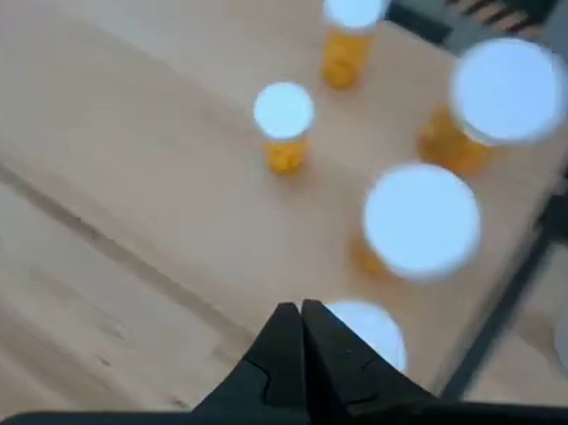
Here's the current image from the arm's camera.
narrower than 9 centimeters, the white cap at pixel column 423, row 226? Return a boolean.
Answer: True
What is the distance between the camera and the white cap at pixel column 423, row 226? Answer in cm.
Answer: 17.6
